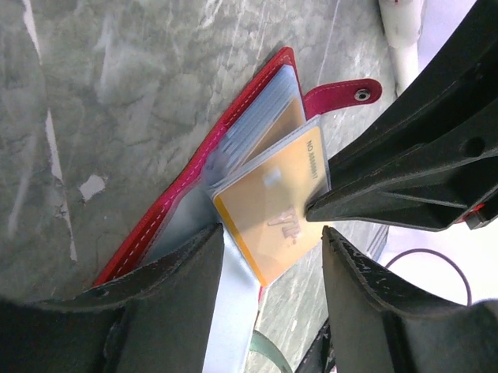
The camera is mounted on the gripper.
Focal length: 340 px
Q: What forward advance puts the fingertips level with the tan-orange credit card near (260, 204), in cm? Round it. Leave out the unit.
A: 1
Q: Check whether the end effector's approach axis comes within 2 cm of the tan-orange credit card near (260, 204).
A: yes
